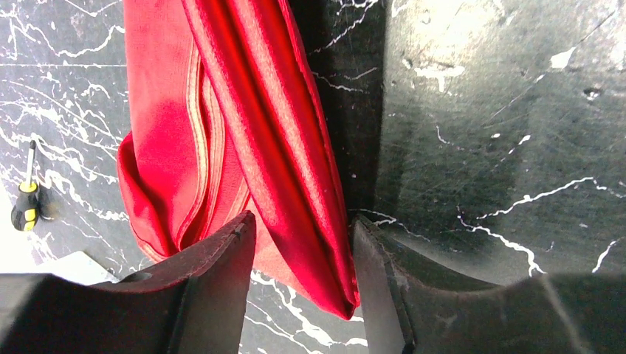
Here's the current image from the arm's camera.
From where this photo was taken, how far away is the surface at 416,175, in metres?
Maybe 0.130 metres.
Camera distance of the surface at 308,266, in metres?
Approximately 0.131 metres.
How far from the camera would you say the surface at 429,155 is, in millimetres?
Around 125 millimetres.
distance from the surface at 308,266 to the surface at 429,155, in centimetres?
It's about 6.5 centimetres.
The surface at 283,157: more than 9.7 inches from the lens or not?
No
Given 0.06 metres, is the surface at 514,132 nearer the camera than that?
No
